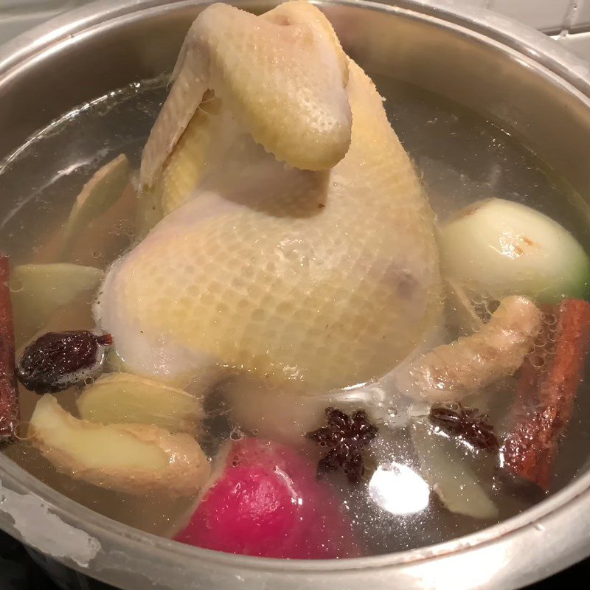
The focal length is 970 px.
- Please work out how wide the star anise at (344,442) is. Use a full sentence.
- The width across the star anise at (344,442) works out to 2.5 centimeters.
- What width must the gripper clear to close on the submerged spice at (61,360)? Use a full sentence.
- The submerged spice at (61,360) is approximately 2.2 centimeters in width.
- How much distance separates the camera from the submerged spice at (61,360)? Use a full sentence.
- The distance between the lens and the submerged spice at (61,360) is 36.4 centimeters.
